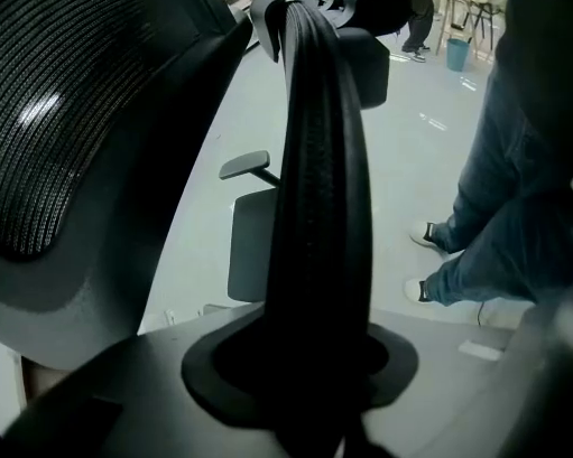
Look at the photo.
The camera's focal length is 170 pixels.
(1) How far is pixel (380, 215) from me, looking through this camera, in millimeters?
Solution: about 932 millimeters
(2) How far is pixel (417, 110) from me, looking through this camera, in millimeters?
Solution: about 924 millimeters
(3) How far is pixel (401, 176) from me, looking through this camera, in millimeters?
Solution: about 913 millimeters
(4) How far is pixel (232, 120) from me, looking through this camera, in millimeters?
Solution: about 2064 millimeters
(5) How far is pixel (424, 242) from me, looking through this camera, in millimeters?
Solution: about 764 millimeters
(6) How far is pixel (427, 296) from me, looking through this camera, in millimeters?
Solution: about 680 millimeters
